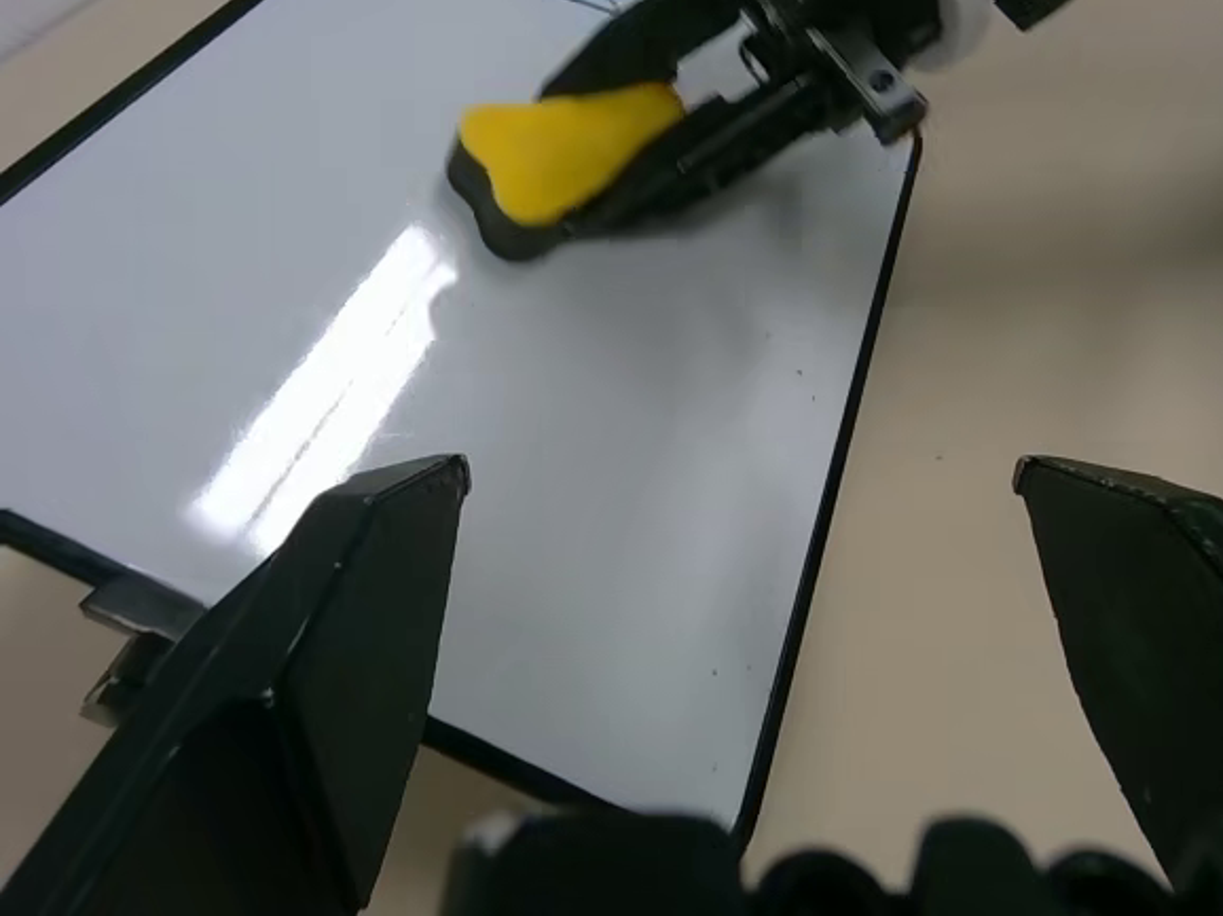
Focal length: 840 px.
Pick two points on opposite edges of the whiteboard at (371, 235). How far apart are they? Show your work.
True span ≈ 17.5 cm
Edge pixels: (122, 112), (830, 461)
Span in the image = √((830 − 122)² + (461 − 112)²) = 789 px
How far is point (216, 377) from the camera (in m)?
0.149
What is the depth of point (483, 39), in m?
0.220
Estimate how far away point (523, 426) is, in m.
0.182
